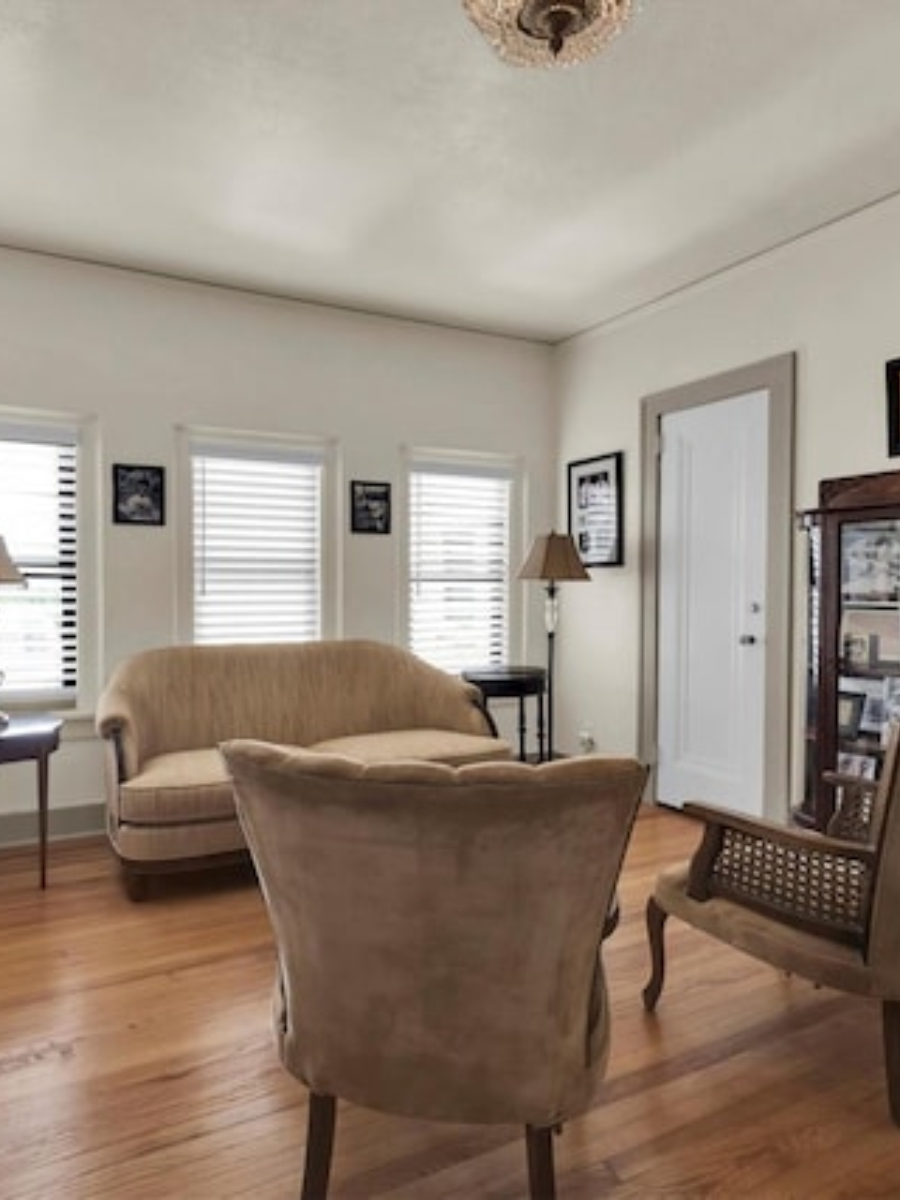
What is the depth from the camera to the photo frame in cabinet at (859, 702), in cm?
302.9
